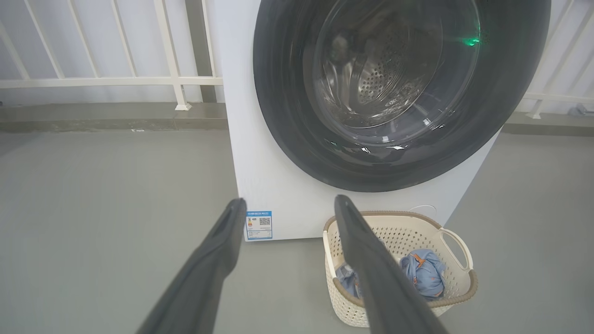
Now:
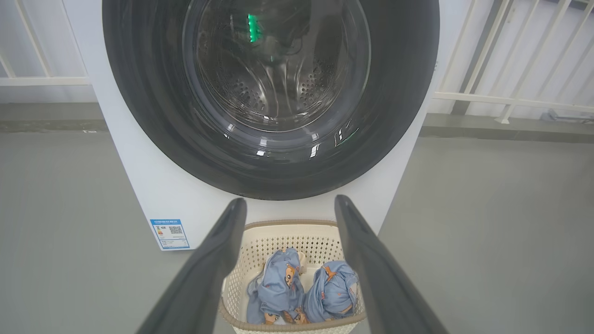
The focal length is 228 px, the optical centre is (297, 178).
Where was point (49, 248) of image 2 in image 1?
[134, 241]
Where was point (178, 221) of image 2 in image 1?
[269, 213]
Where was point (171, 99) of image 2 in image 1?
[298, 99]
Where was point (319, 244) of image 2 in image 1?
[396, 234]
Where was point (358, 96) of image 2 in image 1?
[457, 96]
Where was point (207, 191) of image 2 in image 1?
[304, 185]
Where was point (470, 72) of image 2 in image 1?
hidden
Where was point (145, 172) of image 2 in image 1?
[253, 167]
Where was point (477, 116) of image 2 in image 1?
hidden
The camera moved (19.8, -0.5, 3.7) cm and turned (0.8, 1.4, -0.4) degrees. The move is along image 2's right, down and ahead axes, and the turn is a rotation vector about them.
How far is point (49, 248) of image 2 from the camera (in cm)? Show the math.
In image 1: (134, 241)
Lens distortion: too large to triangulate
Depth by eye ≈ 59.4 cm
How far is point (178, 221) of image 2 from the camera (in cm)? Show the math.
In image 1: (269, 213)
Lens distortion: small
Without the rotation = (269, 213) rotated by (-0.8, -1.4, 0.4) degrees = (263, 216)
Disparity in x = 263 − 178 = 85 px
Pixels from centre = 263 − 297 = -34 px
Depth = (focal length × move right − pixels from centre × move ahead) / disparity = (228 × 19.8 − (-34) × 3.7) / 85 = (4514.4 − (-125.8)) / 85 = 4640.2 / 85 = 54.6 cm
